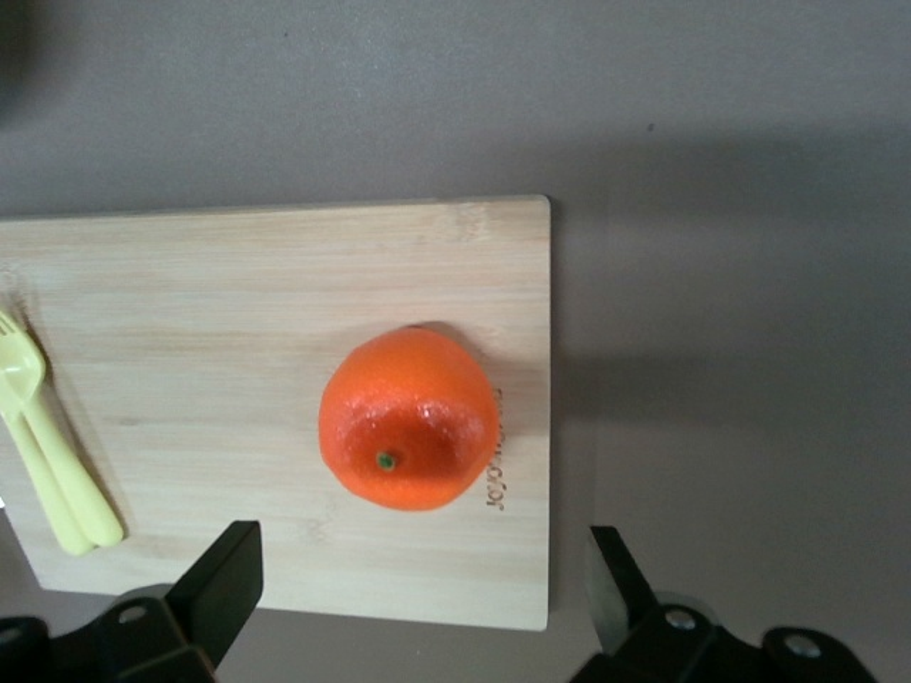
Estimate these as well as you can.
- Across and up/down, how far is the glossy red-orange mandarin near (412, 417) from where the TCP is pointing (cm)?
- Left 0.8 cm; up 3.2 cm.
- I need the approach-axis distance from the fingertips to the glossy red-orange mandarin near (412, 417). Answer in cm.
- 4.4 cm.
